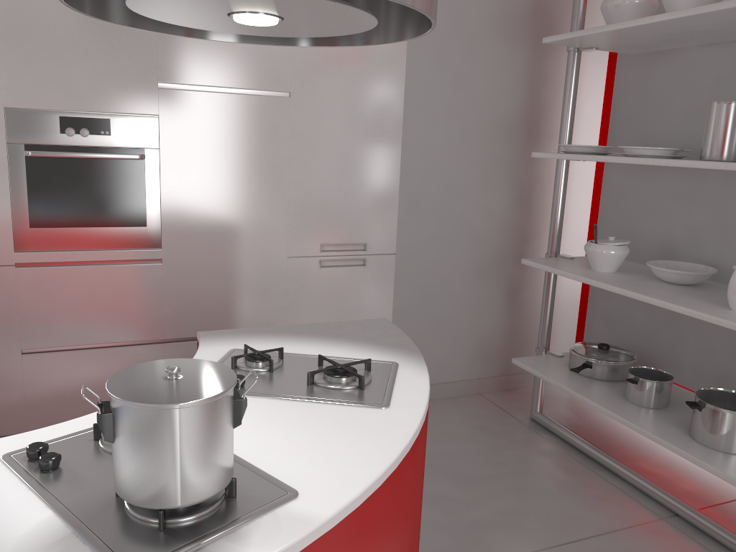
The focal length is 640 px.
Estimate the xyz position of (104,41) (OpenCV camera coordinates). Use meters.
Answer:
(-1.11, -0.99, 2.68)

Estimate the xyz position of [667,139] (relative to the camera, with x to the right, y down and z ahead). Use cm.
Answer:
(140, -64, 298)

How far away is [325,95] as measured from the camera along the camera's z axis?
10.1 feet

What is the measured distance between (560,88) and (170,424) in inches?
130

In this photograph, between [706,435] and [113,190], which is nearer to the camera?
[706,435]

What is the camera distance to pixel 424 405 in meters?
1.42

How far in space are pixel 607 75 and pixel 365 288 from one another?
190cm

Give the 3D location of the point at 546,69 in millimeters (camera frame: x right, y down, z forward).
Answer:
(995, -1152, 3553)

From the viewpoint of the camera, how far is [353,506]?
3.39 feet

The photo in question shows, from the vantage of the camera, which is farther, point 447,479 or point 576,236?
point 576,236

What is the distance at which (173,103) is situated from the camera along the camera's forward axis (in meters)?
2.83

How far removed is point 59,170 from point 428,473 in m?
2.08

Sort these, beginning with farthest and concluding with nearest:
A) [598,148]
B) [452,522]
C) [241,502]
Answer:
[598,148] > [452,522] > [241,502]

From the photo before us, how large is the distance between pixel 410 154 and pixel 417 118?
190 millimetres

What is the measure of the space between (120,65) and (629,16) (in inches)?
84.8

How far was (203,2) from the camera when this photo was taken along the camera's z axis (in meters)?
1.04

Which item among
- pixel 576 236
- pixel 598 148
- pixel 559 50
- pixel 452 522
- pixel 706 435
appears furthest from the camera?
pixel 576 236

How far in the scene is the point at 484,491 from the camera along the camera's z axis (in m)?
2.74

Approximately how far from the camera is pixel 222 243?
3.05m

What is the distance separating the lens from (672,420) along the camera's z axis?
2.55 metres

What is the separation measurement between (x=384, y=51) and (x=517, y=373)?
205 centimetres

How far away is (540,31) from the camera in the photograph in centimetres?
349

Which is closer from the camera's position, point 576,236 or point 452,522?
point 452,522
